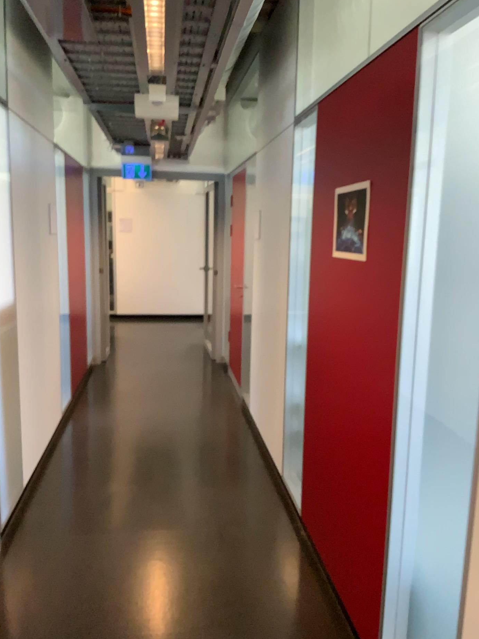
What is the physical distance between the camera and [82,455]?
3.82m

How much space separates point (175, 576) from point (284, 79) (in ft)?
8.69

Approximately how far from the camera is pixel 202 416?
15.5 ft

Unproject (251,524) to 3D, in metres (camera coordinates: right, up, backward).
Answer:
(0.06, -1.10, -3.00)

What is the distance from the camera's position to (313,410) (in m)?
2.63

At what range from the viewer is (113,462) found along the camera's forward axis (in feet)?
12.2

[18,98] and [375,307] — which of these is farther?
[18,98]

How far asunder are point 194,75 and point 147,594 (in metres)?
2.37

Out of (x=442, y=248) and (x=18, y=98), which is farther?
(x=18, y=98)

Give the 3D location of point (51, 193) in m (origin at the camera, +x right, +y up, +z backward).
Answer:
(-1.33, 0.89, -3.93)

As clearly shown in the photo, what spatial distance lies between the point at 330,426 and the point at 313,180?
114 cm

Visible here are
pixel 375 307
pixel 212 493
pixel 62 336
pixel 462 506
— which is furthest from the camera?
pixel 62 336

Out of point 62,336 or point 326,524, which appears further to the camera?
point 62,336

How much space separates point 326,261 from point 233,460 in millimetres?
1926

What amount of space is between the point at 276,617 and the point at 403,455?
1.01 m

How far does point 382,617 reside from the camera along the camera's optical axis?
6.12ft

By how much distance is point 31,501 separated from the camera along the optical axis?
10.4 ft

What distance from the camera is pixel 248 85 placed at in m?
4.45

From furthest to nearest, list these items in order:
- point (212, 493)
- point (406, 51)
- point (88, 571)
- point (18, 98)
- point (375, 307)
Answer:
point (212, 493) → point (18, 98) → point (88, 571) → point (375, 307) → point (406, 51)

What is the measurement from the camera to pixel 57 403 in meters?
4.21

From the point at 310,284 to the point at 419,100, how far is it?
1098 mm

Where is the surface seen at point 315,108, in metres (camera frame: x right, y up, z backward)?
(0.38, 1.06, -2.77)

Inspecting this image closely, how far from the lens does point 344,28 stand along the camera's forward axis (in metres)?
3.09
